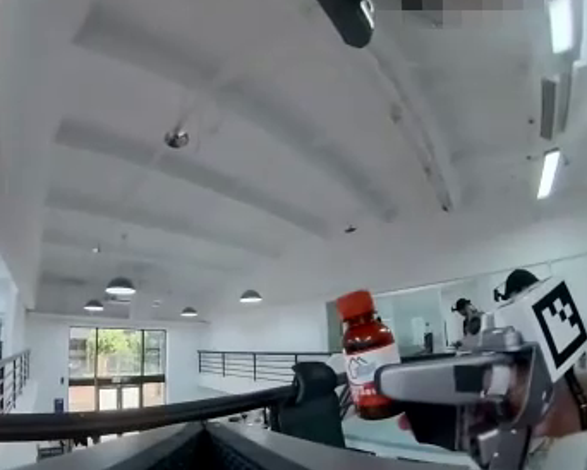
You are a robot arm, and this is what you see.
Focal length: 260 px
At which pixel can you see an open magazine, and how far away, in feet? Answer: not in the image
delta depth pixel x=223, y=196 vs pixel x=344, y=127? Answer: 3.2 ft
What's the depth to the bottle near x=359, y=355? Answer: 0.6 ft
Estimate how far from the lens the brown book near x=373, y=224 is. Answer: not in view
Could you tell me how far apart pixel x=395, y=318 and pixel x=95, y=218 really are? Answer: 20.7 ft
